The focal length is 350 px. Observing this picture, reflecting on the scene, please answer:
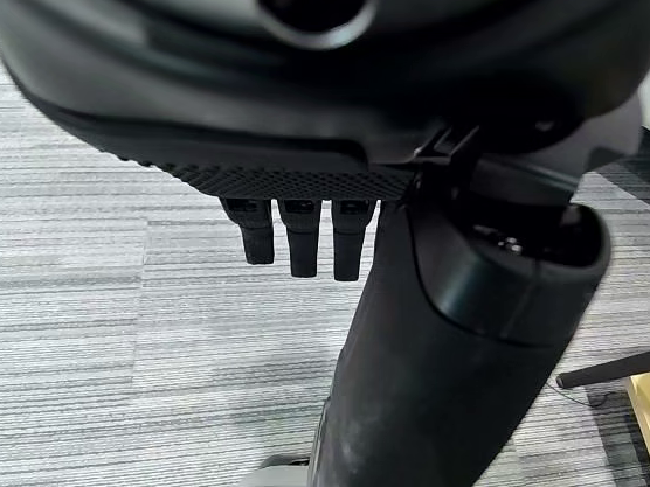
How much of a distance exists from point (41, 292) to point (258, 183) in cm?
60.6

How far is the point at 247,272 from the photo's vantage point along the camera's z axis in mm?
571

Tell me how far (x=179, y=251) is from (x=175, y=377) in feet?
0.640

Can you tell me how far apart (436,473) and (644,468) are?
0.672 metres

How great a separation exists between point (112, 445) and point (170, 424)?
0.233 ft

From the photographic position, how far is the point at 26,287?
52.9cm

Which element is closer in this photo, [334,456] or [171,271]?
[334,456]

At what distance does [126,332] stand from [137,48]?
1.823ft

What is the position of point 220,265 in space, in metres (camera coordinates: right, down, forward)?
(-0.168, 0.036, 0.572)

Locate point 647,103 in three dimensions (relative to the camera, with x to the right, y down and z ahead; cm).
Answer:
(52.7, -22.9, 56.8)

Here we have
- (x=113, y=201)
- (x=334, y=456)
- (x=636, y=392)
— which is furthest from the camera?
(x=113, y=201)

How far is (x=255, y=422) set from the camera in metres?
0.475

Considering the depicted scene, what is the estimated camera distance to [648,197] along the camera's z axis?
0.703m

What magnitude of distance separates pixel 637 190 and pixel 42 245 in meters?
1.092

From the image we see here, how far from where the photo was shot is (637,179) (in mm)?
722

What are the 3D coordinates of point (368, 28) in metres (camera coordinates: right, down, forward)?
(0.005, -0.026, 0.045)

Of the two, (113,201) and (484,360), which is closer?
(484,360)

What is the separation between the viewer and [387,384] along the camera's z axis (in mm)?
62

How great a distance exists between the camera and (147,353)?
0.503 meters

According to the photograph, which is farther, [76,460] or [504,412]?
[76,460]

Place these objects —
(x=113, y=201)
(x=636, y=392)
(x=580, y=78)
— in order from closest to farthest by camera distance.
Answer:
(x=580, y=78) → (x=636, y=392) → (x=113, y=201)

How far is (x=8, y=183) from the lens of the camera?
60.0 centimetres

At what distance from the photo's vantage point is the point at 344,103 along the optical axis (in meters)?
0.052
